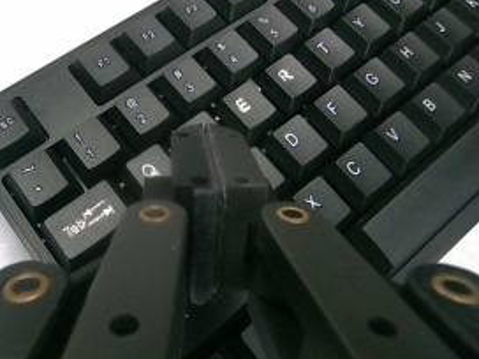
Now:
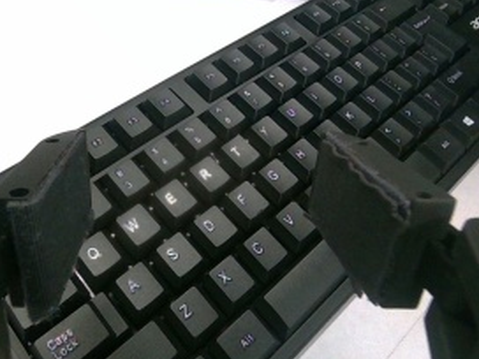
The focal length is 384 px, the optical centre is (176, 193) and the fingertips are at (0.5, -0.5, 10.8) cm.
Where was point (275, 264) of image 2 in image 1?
[376, 189]
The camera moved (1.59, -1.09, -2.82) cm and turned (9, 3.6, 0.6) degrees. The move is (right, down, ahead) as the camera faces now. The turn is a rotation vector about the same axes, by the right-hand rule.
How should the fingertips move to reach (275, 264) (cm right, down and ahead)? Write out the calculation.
In image 1: (376, 189)
Lens distortion: small
Without the rotation = (376, 189) rotated by (-9, -3.6, -0.6) degrees = (348, 247)
Shift in x = 348 − 275 = 73 px
Pixels from centre = 348 − 176 = 172 px
Depth = (focal length × move right − pixels from centre × move ahead) / shift = (384 × 1.59 − 172 × (-2.82)) / 73 = (610.56 − (-485.04)) / 73 = 1095.6 / 73 = 15.0 cm
Right of the camera = (x − centre x) × depth / focal length = (275 − 176) × 15.0 / 384 = 3.9 cm
Down from the camera = (y − centre y) × depth / focal length = (264 − 193) × 15.0 / 384 = 2.8 cm
From the fingertips = (right, down, depth) − fingertips = (3.9, 2.8, 15.0) − (0.5, -0.5, 10.8) = (3.4, 3.3, 4.2) cm
Between the fingers? no
